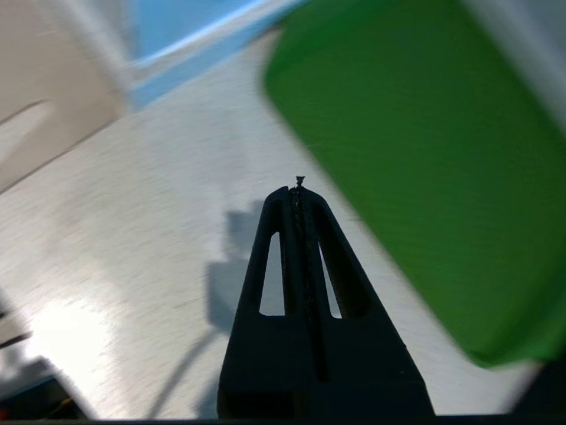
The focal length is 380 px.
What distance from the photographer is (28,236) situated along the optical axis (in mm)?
302

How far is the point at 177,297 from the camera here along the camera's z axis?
0.328m

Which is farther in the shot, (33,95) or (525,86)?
(525,86)

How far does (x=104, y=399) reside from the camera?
0.962 feet

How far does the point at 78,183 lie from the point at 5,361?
74.6cm

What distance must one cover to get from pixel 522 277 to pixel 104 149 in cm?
46.3

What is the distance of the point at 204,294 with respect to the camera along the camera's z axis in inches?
13.24

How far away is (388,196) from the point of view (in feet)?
1.375

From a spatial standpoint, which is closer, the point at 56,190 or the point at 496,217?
the point at 56,190

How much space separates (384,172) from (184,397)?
299mm

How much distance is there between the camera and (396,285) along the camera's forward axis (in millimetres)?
399

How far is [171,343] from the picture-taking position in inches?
12.46

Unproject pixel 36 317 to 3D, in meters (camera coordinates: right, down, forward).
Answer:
(-0.195, 0.083, 0.287)

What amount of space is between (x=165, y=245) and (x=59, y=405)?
747mm

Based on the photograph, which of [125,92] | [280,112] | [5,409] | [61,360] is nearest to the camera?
[61,360]

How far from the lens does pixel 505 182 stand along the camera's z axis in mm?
459

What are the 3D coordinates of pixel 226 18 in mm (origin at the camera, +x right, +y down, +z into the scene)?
(-54, -182, 354)

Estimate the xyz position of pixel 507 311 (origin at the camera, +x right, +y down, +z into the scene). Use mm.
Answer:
(245, 108, 430)

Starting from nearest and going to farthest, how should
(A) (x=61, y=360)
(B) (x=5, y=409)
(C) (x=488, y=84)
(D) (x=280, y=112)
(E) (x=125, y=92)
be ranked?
(A) (x=61, y=360), (E) (x=125, y=92), (D) (x=280, y=112), (C) (x=488, y=84), (B) (x=5, y=409)

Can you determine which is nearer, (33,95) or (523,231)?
(33,95)

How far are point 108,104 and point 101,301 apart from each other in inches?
7.04

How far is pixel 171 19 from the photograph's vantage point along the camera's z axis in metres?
0.297

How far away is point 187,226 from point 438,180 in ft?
0.924
